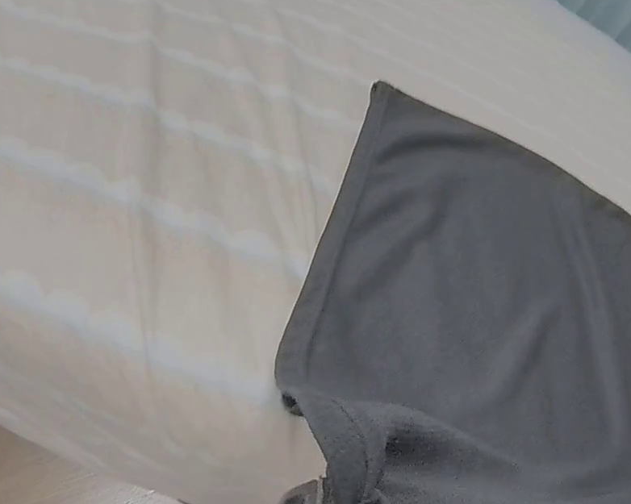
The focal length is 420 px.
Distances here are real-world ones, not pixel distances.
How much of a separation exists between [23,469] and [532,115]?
803 millimetres

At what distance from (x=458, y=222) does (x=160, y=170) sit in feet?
0.688

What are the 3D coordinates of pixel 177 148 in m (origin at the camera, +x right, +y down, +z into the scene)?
(-0.091, -0.068, 0.268)

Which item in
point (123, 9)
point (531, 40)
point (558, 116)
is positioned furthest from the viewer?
point (531, 40)

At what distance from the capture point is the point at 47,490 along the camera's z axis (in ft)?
1.495

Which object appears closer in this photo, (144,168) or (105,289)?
(105,289)

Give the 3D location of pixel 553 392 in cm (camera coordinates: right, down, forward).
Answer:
(15.3, 8.9, 23.8)

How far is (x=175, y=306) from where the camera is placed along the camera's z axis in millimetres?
211

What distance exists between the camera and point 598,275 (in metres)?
0.323

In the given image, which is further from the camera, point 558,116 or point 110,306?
point 558,116

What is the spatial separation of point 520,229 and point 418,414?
19.6 centimetres

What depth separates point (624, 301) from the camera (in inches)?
12.44

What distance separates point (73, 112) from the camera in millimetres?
260

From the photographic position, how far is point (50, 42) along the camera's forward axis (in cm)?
29.8

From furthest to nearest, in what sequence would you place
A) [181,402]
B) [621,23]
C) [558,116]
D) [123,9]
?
[621,23]
[558,116]
[123,9]
[181,402]

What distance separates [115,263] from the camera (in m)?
0.213

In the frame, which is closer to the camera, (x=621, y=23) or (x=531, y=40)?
(x=531, y=40)

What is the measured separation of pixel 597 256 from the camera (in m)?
0.338

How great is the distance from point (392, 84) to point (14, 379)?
15.73 inches

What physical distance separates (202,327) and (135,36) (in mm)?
271

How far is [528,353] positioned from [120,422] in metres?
0.257

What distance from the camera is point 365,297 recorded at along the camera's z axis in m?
0.239

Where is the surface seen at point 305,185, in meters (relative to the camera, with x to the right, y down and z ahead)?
(-0.007, -0.045, 0.283)
